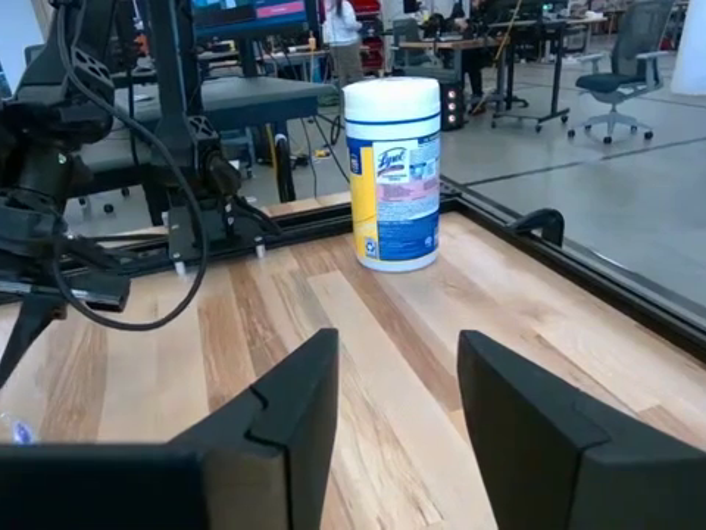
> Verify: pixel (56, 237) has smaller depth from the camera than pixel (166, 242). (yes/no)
yes
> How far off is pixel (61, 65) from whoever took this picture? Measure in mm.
417
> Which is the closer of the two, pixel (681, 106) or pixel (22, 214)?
pixel (22, 214)
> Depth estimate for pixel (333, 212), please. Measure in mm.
737
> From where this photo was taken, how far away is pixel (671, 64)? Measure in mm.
5555
